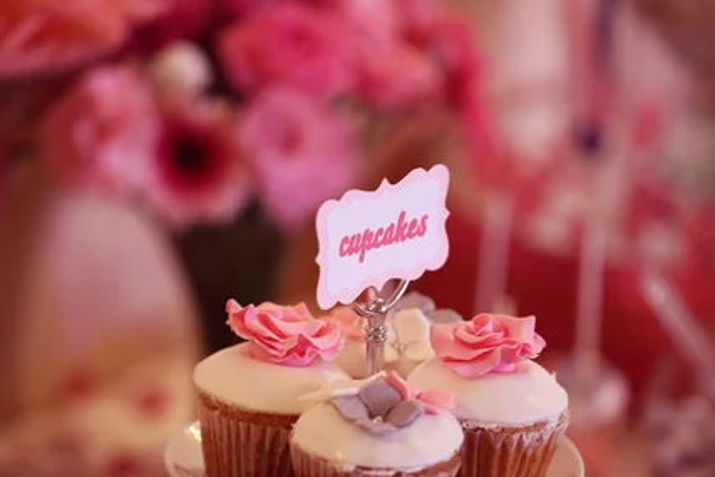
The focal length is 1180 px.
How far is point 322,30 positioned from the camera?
1.17 meters

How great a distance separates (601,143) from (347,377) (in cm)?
90

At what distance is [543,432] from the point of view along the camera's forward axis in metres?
0.66

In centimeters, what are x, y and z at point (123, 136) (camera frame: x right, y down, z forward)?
(-23, -10, 115)

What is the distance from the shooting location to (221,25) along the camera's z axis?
127 centimetres

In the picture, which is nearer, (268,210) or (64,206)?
(268,210)

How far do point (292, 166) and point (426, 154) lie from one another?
2.91 feet

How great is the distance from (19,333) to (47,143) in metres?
0.60

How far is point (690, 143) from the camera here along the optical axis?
1920 millimetres

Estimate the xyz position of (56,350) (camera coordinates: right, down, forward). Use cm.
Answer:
(-46, 17, 178)

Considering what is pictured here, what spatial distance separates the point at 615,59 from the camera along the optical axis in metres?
1.64

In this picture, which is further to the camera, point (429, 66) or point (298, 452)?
point (429, 66)

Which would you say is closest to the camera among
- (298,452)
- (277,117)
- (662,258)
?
(298,452)

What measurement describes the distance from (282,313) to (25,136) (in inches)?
27.5

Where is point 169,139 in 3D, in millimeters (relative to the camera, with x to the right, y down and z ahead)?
(-192, -101, 1205)

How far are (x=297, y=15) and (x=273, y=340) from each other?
0.59 m

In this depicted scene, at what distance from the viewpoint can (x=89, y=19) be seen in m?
1.03

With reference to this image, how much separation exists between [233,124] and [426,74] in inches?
8.1

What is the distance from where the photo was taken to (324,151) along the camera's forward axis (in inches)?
47.1

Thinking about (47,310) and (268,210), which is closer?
(268,210)

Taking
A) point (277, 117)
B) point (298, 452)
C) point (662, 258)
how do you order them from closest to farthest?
point (298, 452) < point (277, 117) < point (662, 258)

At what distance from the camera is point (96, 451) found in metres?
1.57

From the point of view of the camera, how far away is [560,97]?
2127 millimetres
